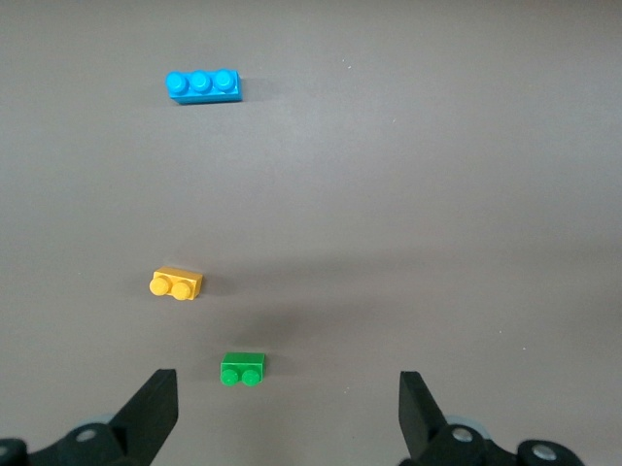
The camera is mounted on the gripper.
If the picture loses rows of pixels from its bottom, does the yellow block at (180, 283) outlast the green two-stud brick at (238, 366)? Yes.
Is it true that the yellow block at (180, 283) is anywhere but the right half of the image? Yes.
